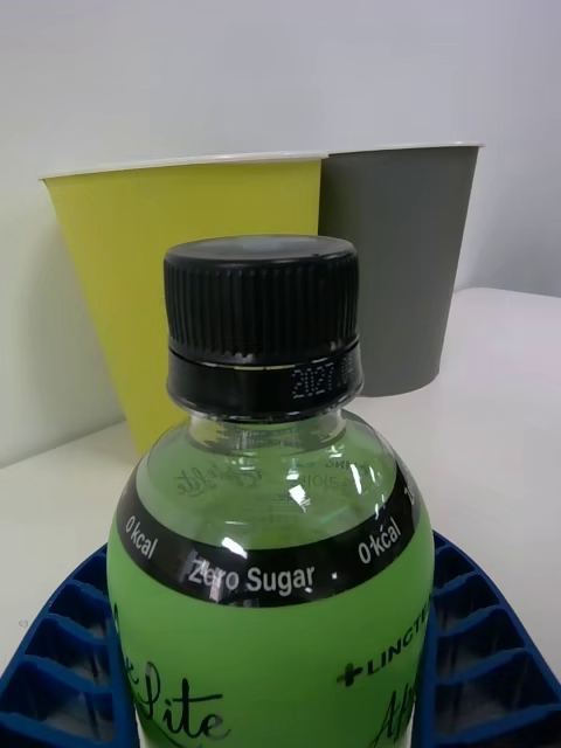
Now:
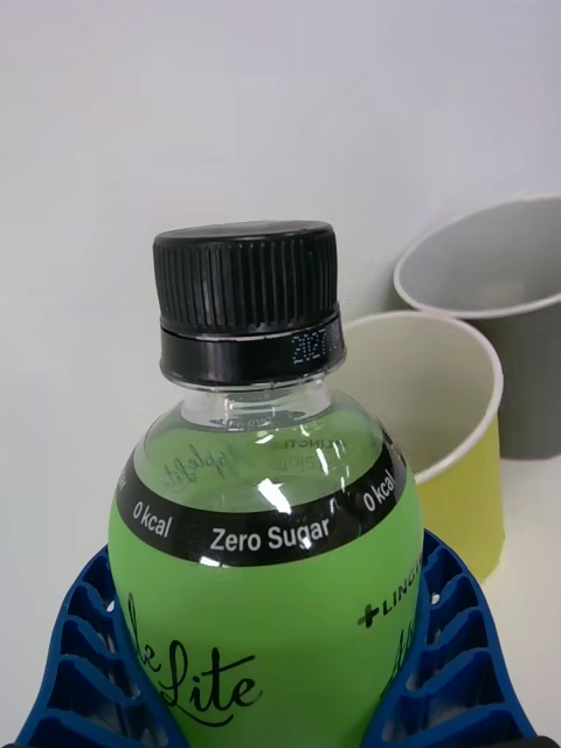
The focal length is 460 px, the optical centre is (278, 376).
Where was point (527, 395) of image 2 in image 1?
[367, 284]
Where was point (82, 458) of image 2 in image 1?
out of view
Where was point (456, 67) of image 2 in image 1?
[376, 18]
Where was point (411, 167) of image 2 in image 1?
[317, 75]
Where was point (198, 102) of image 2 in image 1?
out of view
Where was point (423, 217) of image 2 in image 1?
[318, 132]
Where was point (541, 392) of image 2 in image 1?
[380, 283]
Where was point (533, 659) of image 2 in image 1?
hidden
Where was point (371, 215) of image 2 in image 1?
[266, 86]
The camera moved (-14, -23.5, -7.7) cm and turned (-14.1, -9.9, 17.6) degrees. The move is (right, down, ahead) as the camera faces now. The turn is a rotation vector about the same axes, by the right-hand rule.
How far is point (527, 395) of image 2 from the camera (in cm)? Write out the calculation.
Same point in image 1: (367, 284)
Lens distortion: small
Corrected for the turn = (367, 284) rotated by (14.1, 9.9, -17.6) degrees = (409, 111)
Disparity in y = 111 - 395 = -284 px
Pixels from centre = 111 - 376 = -265 px
Depth = (focal length × move down - pixels from centre × move ahead) / disparity = (460 × (-23.5) - (-265) × (-7.7)) / (-284) = (-10810 - 2040.5) / (-284) = -12850.5 / (-284) = 45.2 cm
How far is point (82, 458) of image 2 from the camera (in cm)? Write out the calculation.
Same point in image 1: out of view, so can't triangulate
Depth ≈ 35.3 cm
